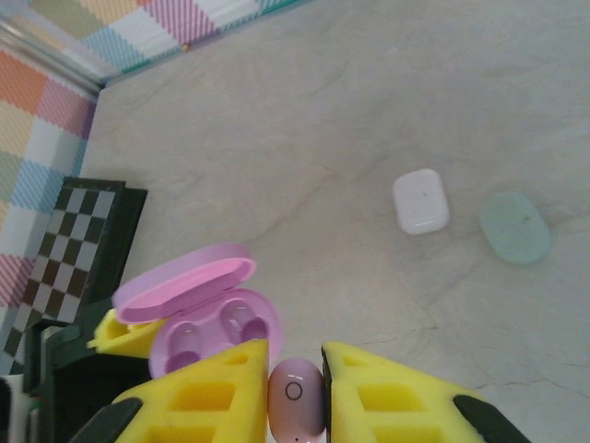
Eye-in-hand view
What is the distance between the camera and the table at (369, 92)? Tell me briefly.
The table at (369, 92) appears at a camera distance of 0.410 m.

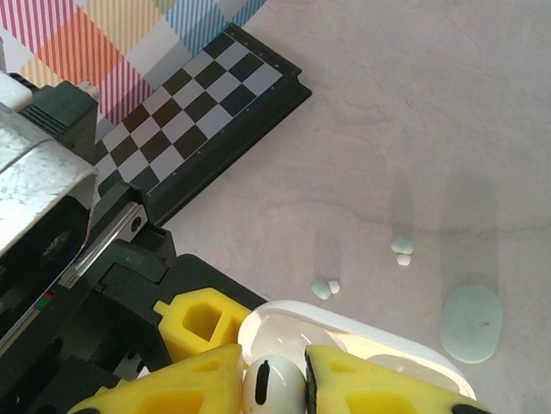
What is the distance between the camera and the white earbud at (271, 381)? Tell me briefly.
The white earbud at (271, 381) appears at a camera distance of 0.089 m.

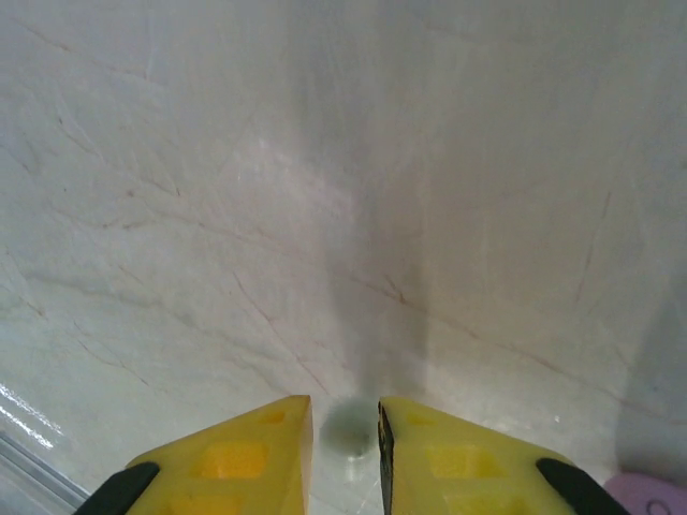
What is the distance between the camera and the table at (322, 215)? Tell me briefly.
The table at (322, 215) appears at a camera distance of 0.092 m.

